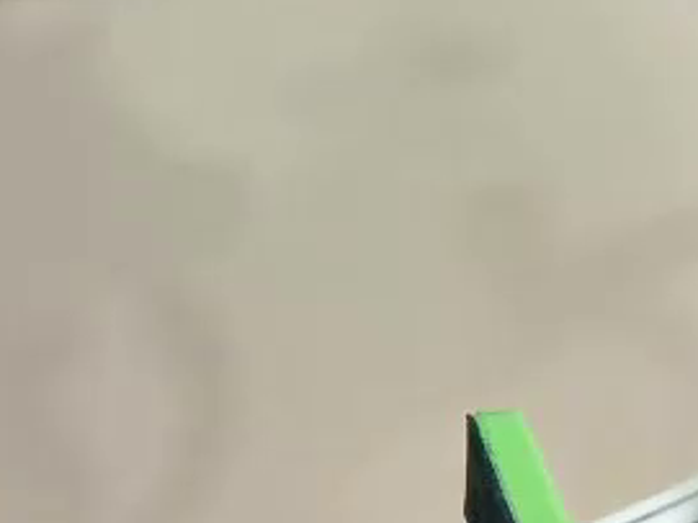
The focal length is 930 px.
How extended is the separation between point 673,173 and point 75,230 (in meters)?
0.29

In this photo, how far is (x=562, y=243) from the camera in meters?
0.44

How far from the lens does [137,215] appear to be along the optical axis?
362mm

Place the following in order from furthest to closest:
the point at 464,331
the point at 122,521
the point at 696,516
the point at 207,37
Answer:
the point at 696,516, the point at 464,331, the point at 122,521, the point at 207,37

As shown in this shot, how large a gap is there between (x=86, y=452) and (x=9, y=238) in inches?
3.85

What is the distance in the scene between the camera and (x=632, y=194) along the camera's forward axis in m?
0.45

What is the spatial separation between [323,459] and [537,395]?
0.365 ft

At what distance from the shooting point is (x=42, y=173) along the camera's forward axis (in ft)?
1.13

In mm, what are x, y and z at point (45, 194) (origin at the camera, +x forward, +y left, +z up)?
(347, 117, 25)

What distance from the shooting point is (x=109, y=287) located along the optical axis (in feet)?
1.20

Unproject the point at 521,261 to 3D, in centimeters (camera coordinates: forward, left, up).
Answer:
(43.0, -8.0, -0.1)

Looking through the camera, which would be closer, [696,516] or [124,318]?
[124,318]

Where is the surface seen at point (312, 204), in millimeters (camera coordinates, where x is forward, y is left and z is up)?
(387, 15, 23)

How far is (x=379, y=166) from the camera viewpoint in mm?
394

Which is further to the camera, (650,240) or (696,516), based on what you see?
(696,516)

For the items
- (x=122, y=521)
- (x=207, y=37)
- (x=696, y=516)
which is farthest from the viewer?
(x=696, y=516)

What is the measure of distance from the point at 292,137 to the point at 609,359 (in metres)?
0.20

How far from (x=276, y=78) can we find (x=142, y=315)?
0.362 feet

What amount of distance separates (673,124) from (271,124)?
20.7 cm

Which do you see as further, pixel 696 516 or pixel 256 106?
pixel 696 516

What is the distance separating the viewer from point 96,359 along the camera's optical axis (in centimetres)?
36.9

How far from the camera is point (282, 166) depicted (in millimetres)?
378

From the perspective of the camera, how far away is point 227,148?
368 mm
